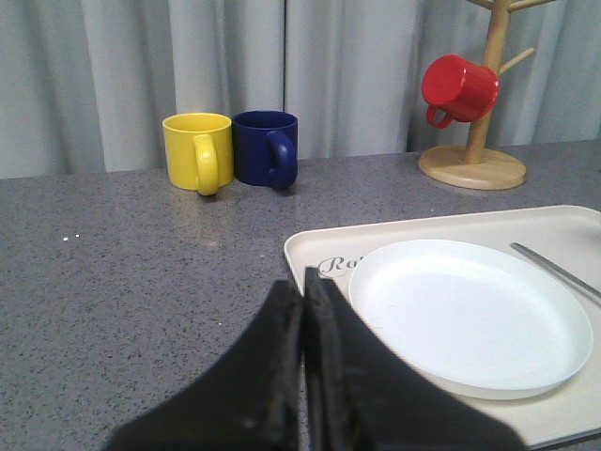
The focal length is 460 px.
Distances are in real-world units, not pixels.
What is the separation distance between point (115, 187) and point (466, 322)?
461mm

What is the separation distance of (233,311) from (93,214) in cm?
25.2

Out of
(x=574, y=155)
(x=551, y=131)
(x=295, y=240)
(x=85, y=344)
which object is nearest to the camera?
(x=85, y=344)

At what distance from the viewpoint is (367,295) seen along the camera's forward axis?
406 millimetres

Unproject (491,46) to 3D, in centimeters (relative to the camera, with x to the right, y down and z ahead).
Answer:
(24.6, -20.4, 60.1)

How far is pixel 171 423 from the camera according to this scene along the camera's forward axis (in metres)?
0.06

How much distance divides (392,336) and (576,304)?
149mm

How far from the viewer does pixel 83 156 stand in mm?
677

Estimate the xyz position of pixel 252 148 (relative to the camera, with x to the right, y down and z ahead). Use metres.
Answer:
(-0.064, -0.072, 0.596)

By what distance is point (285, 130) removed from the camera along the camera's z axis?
0.59 meters

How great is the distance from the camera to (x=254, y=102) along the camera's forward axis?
669mm

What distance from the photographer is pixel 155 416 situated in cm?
6.2

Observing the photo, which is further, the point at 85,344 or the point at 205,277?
the point at 205,277

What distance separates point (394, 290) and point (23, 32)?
541 millimetres

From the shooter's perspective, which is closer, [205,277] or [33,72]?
[205,277]

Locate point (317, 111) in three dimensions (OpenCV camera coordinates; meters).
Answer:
(0.025, -0.142, 0.700)

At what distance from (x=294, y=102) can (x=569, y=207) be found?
38.0 cm

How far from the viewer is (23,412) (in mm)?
296

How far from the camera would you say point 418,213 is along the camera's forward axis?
1.826 ft

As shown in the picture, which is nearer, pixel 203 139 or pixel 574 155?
pixel 203 139

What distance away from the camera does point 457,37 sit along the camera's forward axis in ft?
2.31

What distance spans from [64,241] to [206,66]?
29.5 cm

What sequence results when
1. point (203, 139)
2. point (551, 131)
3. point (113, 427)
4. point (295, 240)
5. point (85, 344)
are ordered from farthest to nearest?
point (551, 131), point (203, 139), point (295, 240), point (85, 344), point (113, 427)
